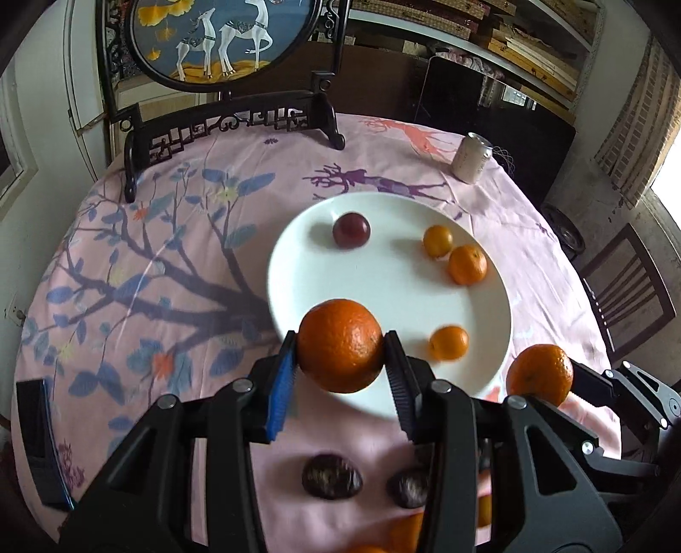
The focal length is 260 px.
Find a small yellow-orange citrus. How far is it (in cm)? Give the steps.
Pixel: (437, 241)
Edge pixels: (432, 225), (444, 256)
Size in the image = √((444 − 432)² + (256 − 225)²) = 33 px
Physical size ≈ 3.8 cm
Depth = focal length × physical size / size in the image = 260 × 3.8 / 33 = 29.9 cm
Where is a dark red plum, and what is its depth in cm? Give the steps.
Pixel: (351, 229)
Edge pixels: (333, 234), (369, 226)
Size in the image = √((369 − 333)² + (234 − 226)²) = 37 px
Physical size ≈ 3.9 cm
Depth = focal length × physical size / size in the image = 260 × 3.9 / 37 = 27.4 cm
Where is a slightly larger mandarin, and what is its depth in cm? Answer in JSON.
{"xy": [467, 264], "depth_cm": 26.1}
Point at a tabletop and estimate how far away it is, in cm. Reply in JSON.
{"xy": [141, 263], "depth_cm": 24.2}
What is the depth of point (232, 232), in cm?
28.5
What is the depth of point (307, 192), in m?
0.341
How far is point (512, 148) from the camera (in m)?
1.003
